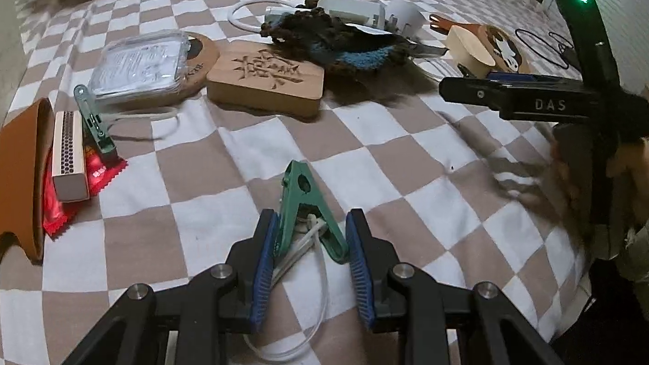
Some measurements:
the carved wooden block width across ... 7 centimeters.
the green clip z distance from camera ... 12 centimeters.
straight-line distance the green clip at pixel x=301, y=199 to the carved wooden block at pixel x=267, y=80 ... 9 centimeters.
